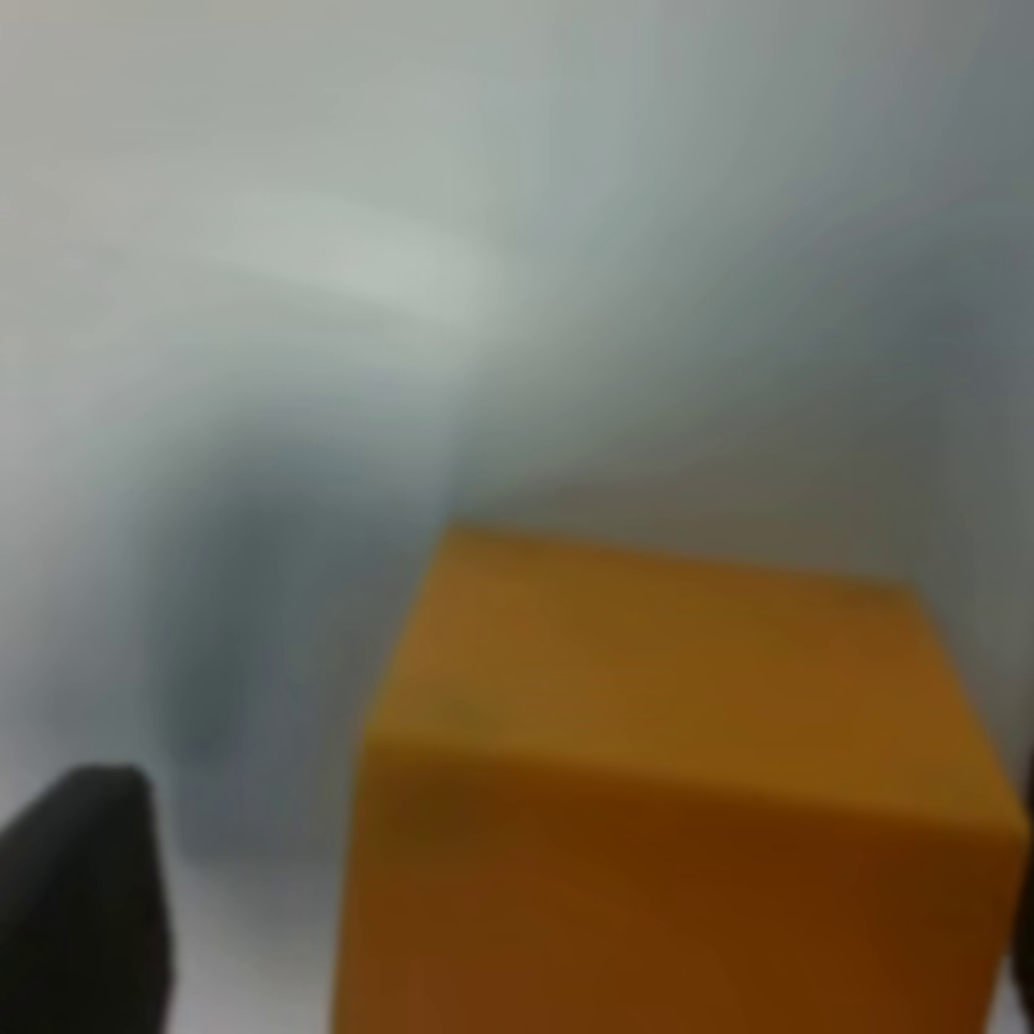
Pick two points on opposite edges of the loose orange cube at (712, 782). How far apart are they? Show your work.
Actual span ≈ 4.2 cm
Opposite edges: (358, 782), (1010, 782)
Span in pixels = 1010 - 358 = 652 px
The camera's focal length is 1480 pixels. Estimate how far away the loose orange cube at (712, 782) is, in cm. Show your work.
Depth = focal length * actual span / span in pixels = 1480 * 4.2 / 652 = 9.5 cm
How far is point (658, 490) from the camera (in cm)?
11.9
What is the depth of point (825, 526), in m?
0.12
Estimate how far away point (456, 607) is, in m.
0.11
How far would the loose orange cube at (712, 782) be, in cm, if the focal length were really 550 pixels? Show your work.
Depth = focal length * actual span / span in pixels = 550 * 4.2 / 652 = 3.5 cm
